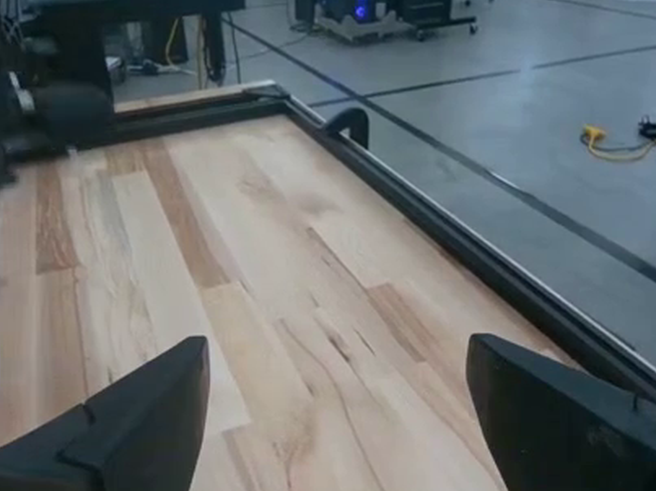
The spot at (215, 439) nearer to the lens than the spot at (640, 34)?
yes
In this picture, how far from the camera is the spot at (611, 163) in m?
About 2.65 m.
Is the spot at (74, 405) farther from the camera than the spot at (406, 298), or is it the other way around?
The spot at (406, 298) is deeper.
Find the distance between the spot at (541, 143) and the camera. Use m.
The depth is 2.85 m.
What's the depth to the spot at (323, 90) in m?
Roughly 3.57 m from the viewpoint.
